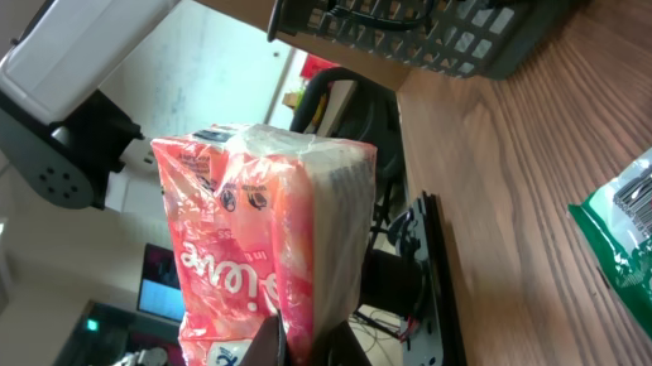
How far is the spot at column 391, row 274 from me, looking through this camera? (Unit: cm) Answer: Roughly 42.5cm
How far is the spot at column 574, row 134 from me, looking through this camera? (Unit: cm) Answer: Roughly 35.4cm
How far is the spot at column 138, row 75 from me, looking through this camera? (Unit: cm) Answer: Roughly 275.3cm
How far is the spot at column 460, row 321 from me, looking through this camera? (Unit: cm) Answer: Roughly 41.3cm
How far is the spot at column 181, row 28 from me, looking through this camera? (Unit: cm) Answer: Roughly 257.2cm
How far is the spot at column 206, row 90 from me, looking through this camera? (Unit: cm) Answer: Roughly 281.1cm
